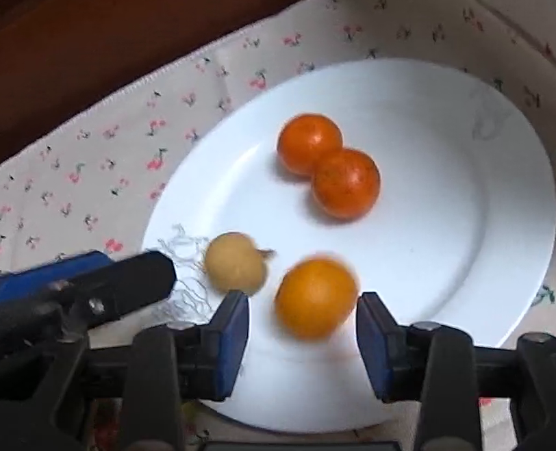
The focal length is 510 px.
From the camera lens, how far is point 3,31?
0.352m

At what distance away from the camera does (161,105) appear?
1.211 ft

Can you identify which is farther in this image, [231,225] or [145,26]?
[145,26]

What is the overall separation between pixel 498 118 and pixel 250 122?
0.144m

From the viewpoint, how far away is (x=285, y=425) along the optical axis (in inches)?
7.28

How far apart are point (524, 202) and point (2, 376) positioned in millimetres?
194

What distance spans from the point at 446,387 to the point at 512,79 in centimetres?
20.3

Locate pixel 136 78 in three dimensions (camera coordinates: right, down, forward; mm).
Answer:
(-122, -124, 410)

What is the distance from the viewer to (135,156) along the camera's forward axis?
1.135ft

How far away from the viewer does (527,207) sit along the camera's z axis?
192 millimetres

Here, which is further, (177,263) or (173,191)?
(173,191)

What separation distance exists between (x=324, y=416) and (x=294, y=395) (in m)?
0.016

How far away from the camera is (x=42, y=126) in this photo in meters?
0.433

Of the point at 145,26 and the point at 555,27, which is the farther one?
the point at 145,26

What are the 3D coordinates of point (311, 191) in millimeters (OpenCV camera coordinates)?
(15, -16, 237)

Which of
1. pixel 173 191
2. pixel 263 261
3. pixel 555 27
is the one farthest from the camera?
pixel 173 191

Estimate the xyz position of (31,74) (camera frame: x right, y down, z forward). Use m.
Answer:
(-0.214, -0.126, 0.389)

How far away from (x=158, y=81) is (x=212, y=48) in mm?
51

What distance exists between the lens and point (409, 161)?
0.243 m

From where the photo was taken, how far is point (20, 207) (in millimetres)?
375

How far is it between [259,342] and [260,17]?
0.885ft

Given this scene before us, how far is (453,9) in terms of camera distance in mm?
252

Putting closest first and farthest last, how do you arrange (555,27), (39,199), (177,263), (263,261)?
1. (555,27)
2. (263,261)
3. (177,263)
4. (39,199)
